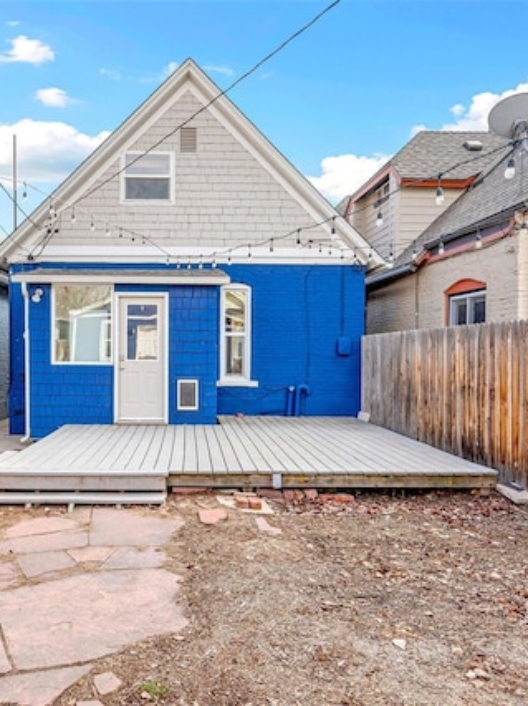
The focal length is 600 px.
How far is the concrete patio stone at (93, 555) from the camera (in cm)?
435.9
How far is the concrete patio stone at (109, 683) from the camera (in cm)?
260.9
